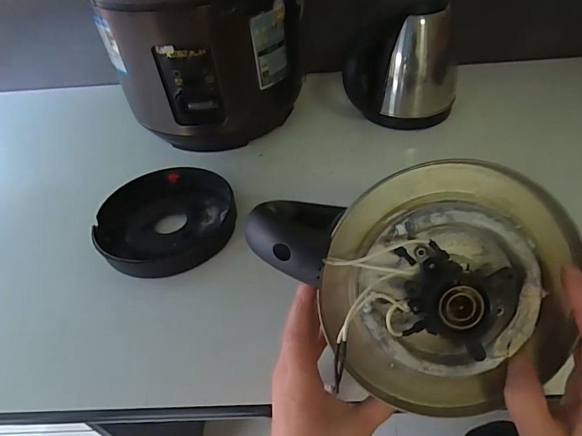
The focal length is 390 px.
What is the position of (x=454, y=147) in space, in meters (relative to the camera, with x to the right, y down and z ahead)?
(0.260, -0.112, 0.607)

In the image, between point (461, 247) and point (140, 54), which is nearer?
point (461, 247)

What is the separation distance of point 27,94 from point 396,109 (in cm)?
79.9

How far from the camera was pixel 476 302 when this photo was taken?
207 mm

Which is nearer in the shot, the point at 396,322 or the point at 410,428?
the point at 396,322

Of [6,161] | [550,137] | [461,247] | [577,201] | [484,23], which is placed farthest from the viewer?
[6,161]

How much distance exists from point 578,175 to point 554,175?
27 millimetres

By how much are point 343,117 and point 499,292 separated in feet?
1.49

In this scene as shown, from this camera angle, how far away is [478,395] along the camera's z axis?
237mm

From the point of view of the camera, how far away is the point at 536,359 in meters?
0.23

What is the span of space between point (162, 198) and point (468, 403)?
0.40 m

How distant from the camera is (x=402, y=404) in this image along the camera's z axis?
24.2 centimetres

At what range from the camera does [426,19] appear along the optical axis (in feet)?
1.66

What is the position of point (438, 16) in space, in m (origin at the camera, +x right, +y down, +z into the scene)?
(0.195, -0.266, 0.505)

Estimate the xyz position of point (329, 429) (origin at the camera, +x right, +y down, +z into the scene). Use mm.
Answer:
(24, 132, 243)

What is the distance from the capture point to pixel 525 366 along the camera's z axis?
216mm

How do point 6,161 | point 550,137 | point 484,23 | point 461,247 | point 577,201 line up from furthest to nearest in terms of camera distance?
1. point 6,161
2. point 484,23
3. point 550,137
4. point 577,201
5. point 461,247

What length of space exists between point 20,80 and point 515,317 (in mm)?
918

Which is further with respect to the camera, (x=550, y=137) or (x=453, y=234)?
(x=550, y=137)

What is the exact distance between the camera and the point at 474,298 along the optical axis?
8.16 inches

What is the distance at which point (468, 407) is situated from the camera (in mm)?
237

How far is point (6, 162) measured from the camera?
895mm
